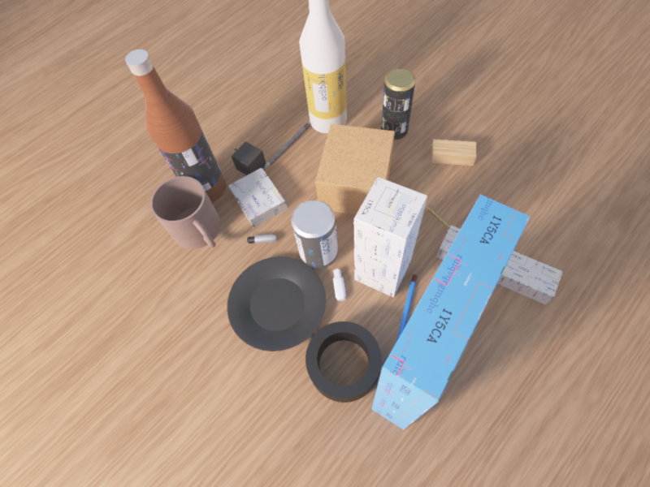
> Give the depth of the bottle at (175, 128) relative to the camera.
about 65.4 cm
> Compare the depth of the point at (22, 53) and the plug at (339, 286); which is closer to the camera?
the plug at (339, 286)
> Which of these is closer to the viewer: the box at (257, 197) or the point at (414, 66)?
the box at (257, 197)
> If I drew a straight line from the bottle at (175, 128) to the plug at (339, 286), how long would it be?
about 35.0 cm
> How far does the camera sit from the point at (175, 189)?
about 75.9 cm
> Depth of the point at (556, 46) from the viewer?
about 95.3 cm
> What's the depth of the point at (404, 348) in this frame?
about 37.9 cm
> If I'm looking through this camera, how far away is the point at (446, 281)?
about 40.4 cm
